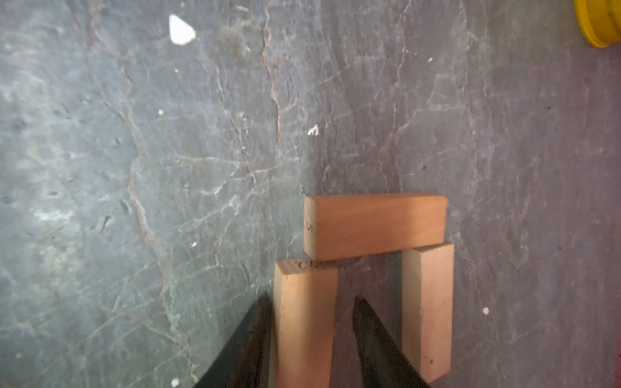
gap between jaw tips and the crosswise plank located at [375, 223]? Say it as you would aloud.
Two inches.
